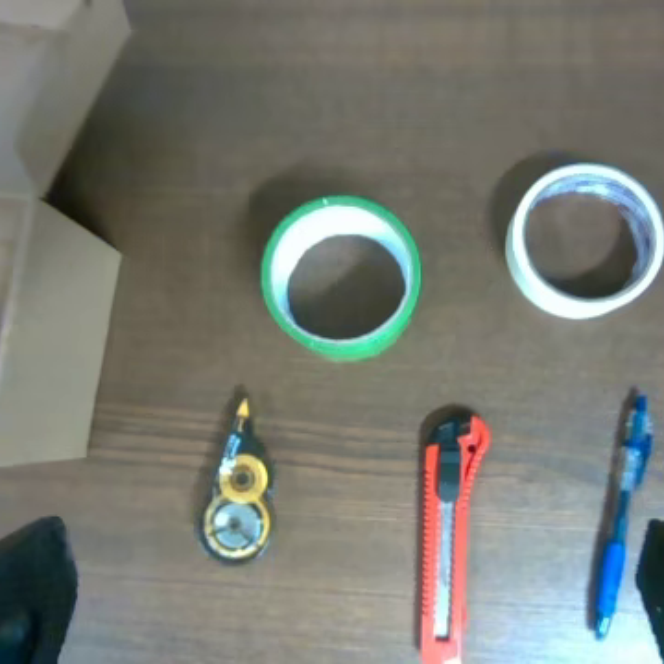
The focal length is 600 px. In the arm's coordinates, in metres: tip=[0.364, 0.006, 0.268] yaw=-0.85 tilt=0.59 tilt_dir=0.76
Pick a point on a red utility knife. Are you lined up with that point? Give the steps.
Red utility knife: pixel (460, 443)
Spot straight below the gripper: (373, 458)
Offset right in the image: about 0.052 m
Offset up in the image: about 0.010 m
Image right, in the arm's axes = (cos(yaw), sin(yaw)) = (cos(-0.85), sin(-0.85)) = (0.660, -0.751)
Image up, in the arm's axes = (-sin(yaw), cos(yaw)) = (0.751, 0.660)
Move = offset right * image right + offset up * image up = 0.052 * (0.660, -0.751) + 0.010 * (0.751, 0.660) = (0.042, -0.032) m
New position = tip + move = (0.364, 0.006) + (0.042, -0.032) = (0.406, -0.026) m
Length of the move = sqrt(0.042^2 + (-0.032)^2) = 0.053 m
Lined up (within 0.02 m)? 0.053 >= 0.02, so no
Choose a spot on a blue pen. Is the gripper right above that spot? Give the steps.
Blue pen: pixel (639, 430)
Spot straight below the gripper: (373, 458)
Offset right in the image: about 0.159 m
Offset up in the image: about 0.019 m
Image right, in the arm's axes = (cos(yaw), sin(yaw)) = (cos(-0.85), sin(-0.85)) = (0.660, -0.751)
Image up, in the arm's axes = (-sin(yaw), cos(yaw)) = (0.751, 0.660)
Move = offset right * image right + offset up * image up = 0.159 * (0.660, -0.751) + 0.019 * (0.751, 0.660) = (0.119, -0.107) m
New position = tip + move = (0.364, 0.006) + (0.119, -0.107) = (0.483, -0.101) m
Length of the move = sqrt(0.119^2 + (-0.107)^2) = 0.160 m
Lined up (within 0.02 m)? 0.160 >= 0.02, so no
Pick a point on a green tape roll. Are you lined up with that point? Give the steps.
Green tape roll: pixel (336, 214)
Spot straight below the gripper: (373, 458)
Offset right in the image: about -0.023 m
Offset up in the image: about 0.142 m
Image right, in the arm's axes = (cos(yaw), sin(yaw)) = (cos(-0.85), sin(-0.85)) = (0.660, -0.751)
Image up, in the arm's axes = (-sin(yaw), cos(yaw)) = (0.751, 0.660)
Move = offset right * image right + offset up * image up = -0.023 * (0.660, -0.751) + 0.142 * (0.751, 0.660) = (0.091, 0.111) m
New position = tip + move = (0.364, 0.006) + (0.091, 0.111) = (0.455, 0.117) m
Length of the move = sqrt(0.091^2 + 0.111^2) = 0.144 m
Lined up (within 0.02 m)? 0.144 >= 0.02, so no
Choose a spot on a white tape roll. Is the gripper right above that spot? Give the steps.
White tape roll: pixel (598, 181)
Spot straight below the gripper: (373, 458)
Offset right in the image: about 0.139 m
Offset up in the image: about 0.172 m
Image right, in the arm's axes = (cos(yaw), sin(yaw)) = (cos(-0.85), sin(-0.85)) = (0.660, -0.751)
Image up, in the arm's axes = (-sin(yaw), cos(yaw)) = (0.751, 0.660)
Move = offset right * image right + offset up * image up = 0.139 * (0.660, -0.751) + 0.172 * (0.751, 0.660) = (0.221, 0.009) m
New position = tip + move = (0.364, 0.006) + (0.221, 0.009) = (0.585, 0.015) m
Length of the move = sqrt(0.221^2 + 0.009^2) = 0.221 m
Lined up (within 0.02 m)? 0.221 >= 0.02, so no
